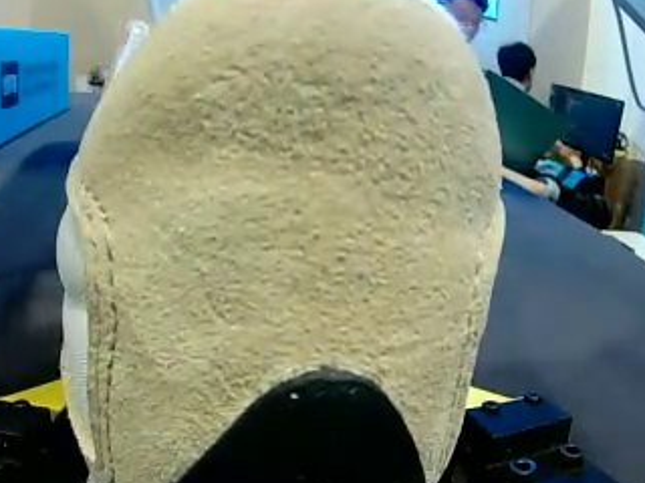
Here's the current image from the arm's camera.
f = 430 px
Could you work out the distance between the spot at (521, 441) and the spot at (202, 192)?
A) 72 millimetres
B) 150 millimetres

A

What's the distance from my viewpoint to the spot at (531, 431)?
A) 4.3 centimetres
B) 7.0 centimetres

B

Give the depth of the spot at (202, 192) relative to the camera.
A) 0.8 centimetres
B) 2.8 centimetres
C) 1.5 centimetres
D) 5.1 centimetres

D

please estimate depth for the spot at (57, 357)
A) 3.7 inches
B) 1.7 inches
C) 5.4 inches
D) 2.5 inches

C

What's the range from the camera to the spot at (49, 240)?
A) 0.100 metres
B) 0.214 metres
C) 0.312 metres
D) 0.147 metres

B

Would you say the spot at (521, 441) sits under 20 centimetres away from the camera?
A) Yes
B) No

A

